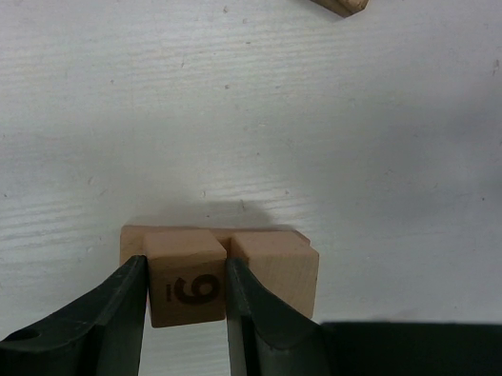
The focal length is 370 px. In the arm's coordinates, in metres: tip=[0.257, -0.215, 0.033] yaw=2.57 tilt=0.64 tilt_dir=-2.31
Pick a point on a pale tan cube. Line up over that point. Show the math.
Pale tan cube: pixel (188, 290)
Spot straight below the gripper: (182, 283)
Error right in the image: about 0.001 m
Error up in the image: about 0.000 m
Image right, in the arm's axes = (cos(yaw), sin(yaw)) = (cos(2.57), sin(2.57)) = (-0.841, 0.541)
Image up, in the arm's axes = (-sin(yaw), cos(yaw)) = (-0.541, -0.841)
Move = error right * image right + error up * image up = 0.001 * (-0.841, 0.541) + 0.000 * (-0.541, -0.841) = (-0.001, 0.001) m
New position = tip + move = (0.257, -0.215) + (-0.001, 0.001) = (0.256, -0.214) m
Distance to move = sqrt((-0.001)^2 + 0.001^2) = 0.001 m
Lined up to begin with (within 0.02 m)? 0.001 < 0.02, so yes
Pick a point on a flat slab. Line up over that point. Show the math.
Flat slab: pixel (134, 241)
Spot straight below the gripper: (182, 283)
Error right in the image: about -0.019 m
Error up in the image: about 0.011 m
Image right, in the arm's axes = (cos(yaw), sin(yaw)) = (cos(2.57), sin(2.57)) = (-0.841, 0.541)
Image up, in the arm's axes = (-sin(yaw), cos(yaw)) = (-0.541, -0.841)
Move = error right * image right + error up * image up = -0.019 * (-0.841, 0.541) + 0.011 * (-0.541, -0.841) = (0.010, -0.020) m
New position = tip + move = (0.257, -0.215) + (0.010, -0.020) = (0.267, -0.235) m
Distance to move = sqrt(0.010^2 + (-0.020)^2) = 0.022 m
Lined up to begin with (within 0.02 m)? 0.022 >= 0.02, so no
